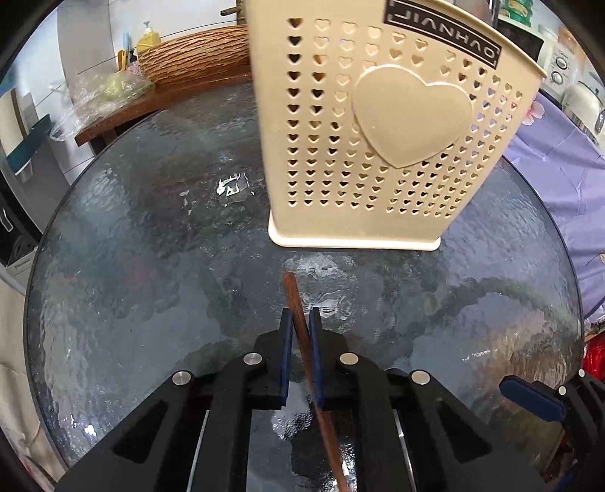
| farther object (point (305, 434) | point (244, 330)) | point (244, 330) |
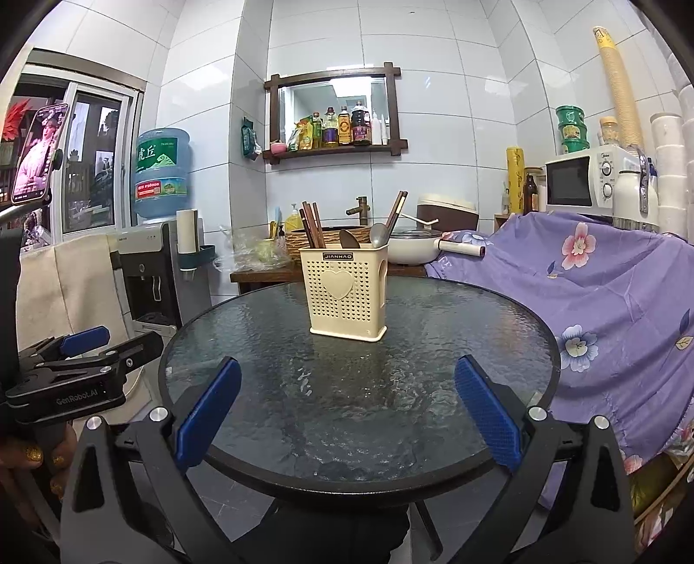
| farther object (point (336, 383) | point (419, 81)) | point (419, 81) |
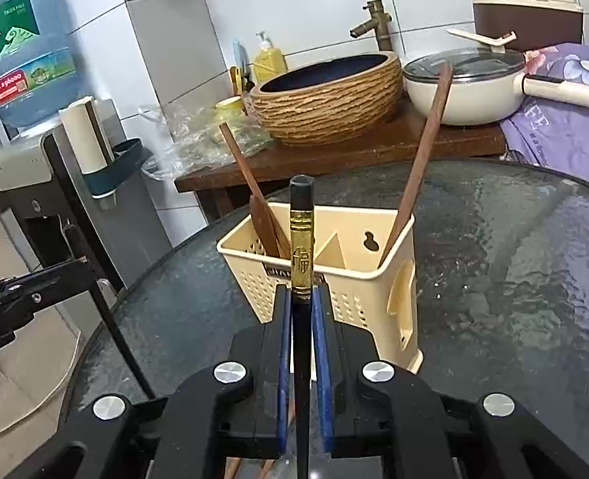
| farther object (point (106, 204) | point (321, 191)) | point (106, 204) |
